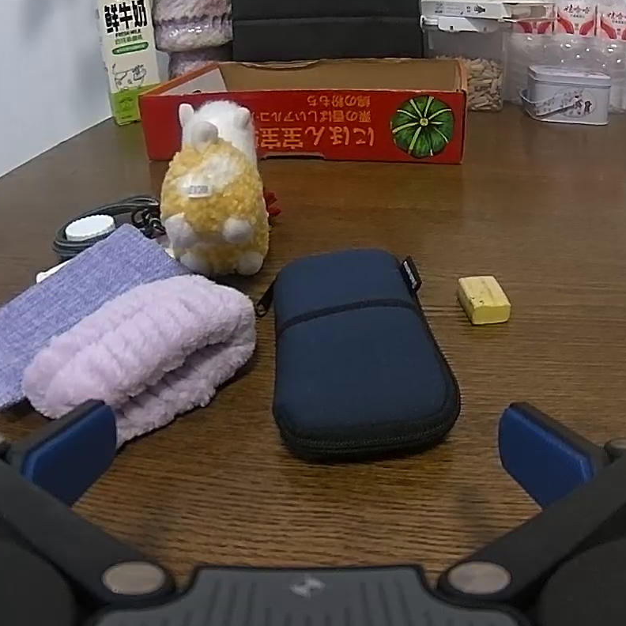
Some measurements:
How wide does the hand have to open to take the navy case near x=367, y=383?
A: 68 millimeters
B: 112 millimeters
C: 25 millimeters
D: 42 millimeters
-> A: 68 millimeters
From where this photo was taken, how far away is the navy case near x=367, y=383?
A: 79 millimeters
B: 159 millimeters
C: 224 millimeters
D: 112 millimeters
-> C: 224 millimeters
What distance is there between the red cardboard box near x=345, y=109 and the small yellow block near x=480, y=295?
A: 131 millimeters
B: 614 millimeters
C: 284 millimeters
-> C: 284 millimeters
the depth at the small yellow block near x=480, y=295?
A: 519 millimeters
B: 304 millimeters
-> B: 304 millimeters
